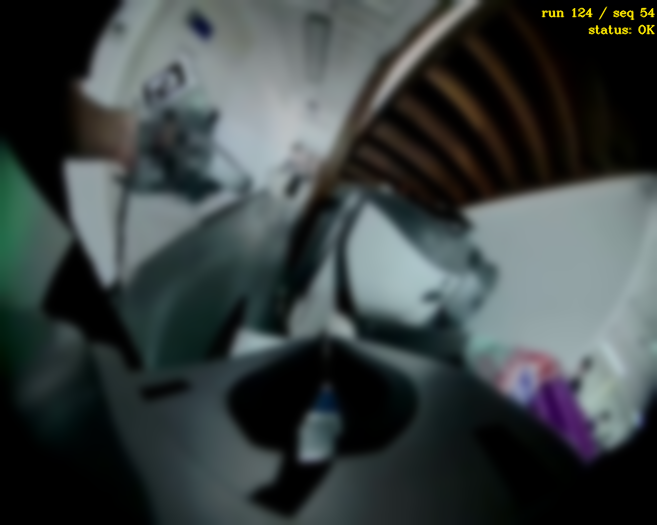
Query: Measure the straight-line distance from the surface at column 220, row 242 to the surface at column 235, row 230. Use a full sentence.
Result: The 3D distance between the surface at column 220, row 242 and the surface at column 235, row 230 comes to 38.7 cm.
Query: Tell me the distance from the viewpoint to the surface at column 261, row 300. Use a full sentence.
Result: The camera sees the surface at column 261, row 300 at a depth of 118.9 cm.
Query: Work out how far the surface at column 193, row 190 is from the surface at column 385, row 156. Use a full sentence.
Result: The distance separating the surface at column 193, row 190 and the surface at column 385, row 156 is roughly 148.2 cm.
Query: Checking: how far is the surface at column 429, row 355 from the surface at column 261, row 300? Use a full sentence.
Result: In the real scene, the surface at column 429, row 355 and the surface at column 261, row 300 are separated by 120.6 cm, point to point.
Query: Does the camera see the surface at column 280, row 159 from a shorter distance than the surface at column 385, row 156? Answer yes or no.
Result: no
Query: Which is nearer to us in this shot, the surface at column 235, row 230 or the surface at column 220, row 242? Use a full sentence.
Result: Looking at the surface at column 235, row 230 and the surface at column 220, row 242, what sits nearer the lens is the surface at column 220, row 242.
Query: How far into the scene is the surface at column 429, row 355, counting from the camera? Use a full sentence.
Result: The camera depth at the surface at column 429, row 355 is 24.3 cm.
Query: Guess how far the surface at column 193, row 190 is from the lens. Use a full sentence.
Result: Relative to the camera, the surface at column 193, row 190 sits at a depth of 15.8 cm.
